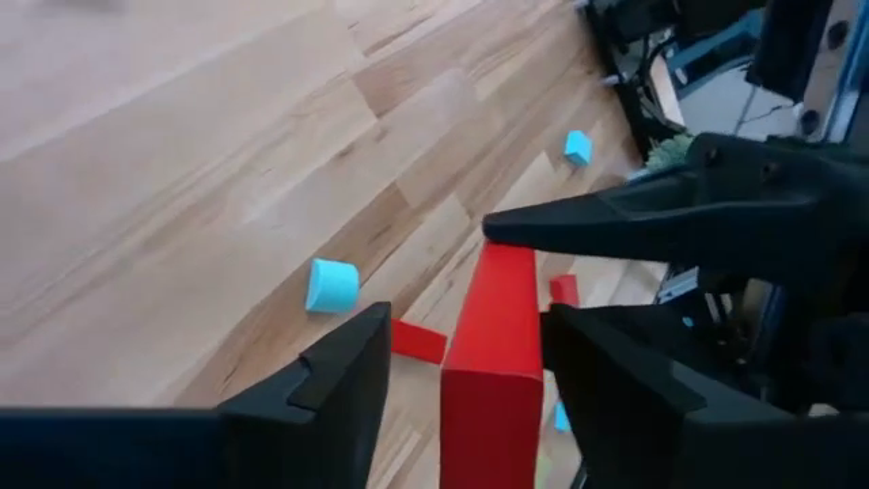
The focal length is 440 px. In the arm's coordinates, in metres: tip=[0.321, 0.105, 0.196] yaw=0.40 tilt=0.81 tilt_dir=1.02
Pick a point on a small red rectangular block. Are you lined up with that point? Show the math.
Small red rectangular block: pixel (562, 284)
Going straight down, the gripper lands at: (478, 325)
Offset right in the image ~ 0.342 m
Offset up in the image ~ 0.012 m
Image right, in the arm's axes = (cos(yaw), sin(yaw)) = (cos(0.40), sin(0.40)) = (0.921, 0.389)
Image up, in the arm's axes = (-sin(yaw), cos(yaw)) = (-0.389, 0.921)
Move = offset right * image right + offset up * image up = 0.342 * (0.921, 0.389) + 0.012 * (-0.389, 0.921) = (0.310, 0.144) m
Target = tip + move = (0.321, 0.105) + (0.310, 0.144) = (0.631, 0.249) m
Distance to move = sqrt(0.310**2 + 0.144**2) = 0.342 m
Lined up (within 0.02 m)? 0.342 >= 0.02, so no
